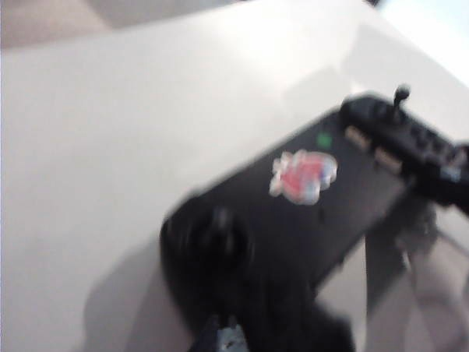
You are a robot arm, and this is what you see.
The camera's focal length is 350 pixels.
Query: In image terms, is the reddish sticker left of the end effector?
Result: no
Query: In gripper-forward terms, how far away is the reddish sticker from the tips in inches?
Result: ~5.2 inches
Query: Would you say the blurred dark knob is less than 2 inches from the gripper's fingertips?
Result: no
